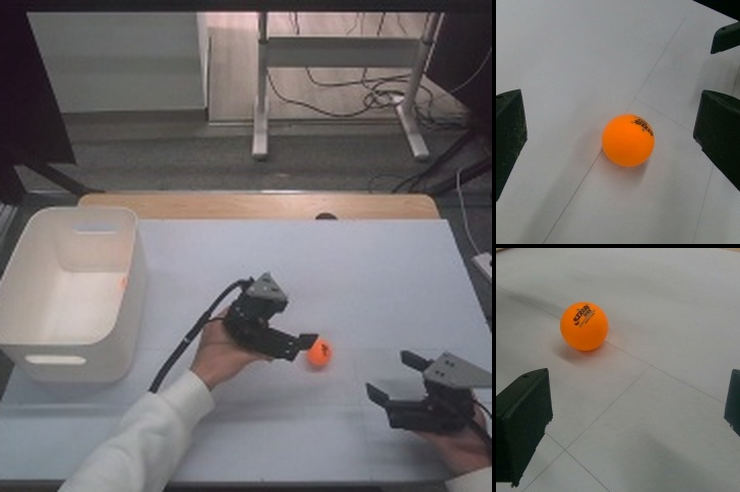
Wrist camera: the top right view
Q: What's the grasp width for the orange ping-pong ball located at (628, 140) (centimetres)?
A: From the image, the width of the orange ping-pong ball located at (628, 140) is estimated at 3.7 cm.
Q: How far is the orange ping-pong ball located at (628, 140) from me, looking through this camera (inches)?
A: The orange ping-pong ball located at (628, 140) sits 6.0 in from the camera.
